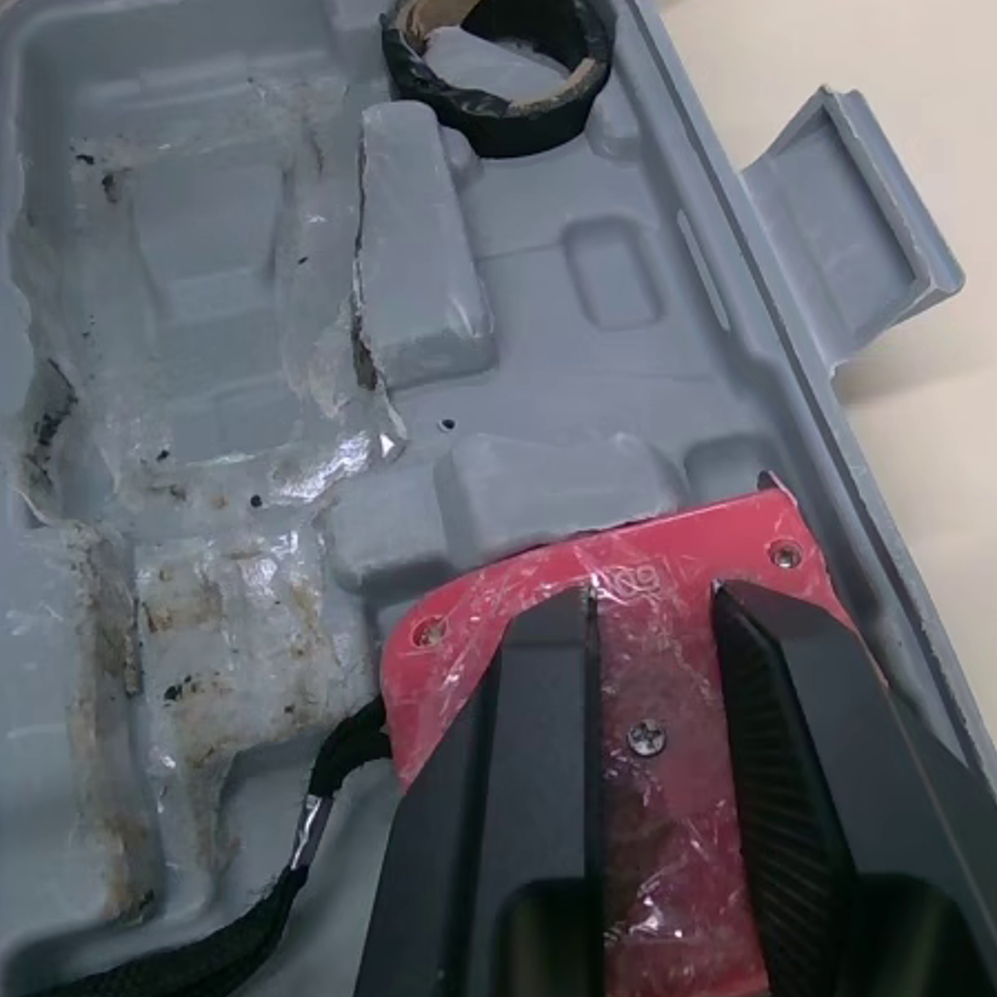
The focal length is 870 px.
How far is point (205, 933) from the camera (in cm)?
10.5
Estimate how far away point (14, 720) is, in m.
0.111
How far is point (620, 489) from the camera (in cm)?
12.2
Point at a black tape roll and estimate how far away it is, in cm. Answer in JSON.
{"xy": [562, 41], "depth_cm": 17.1}
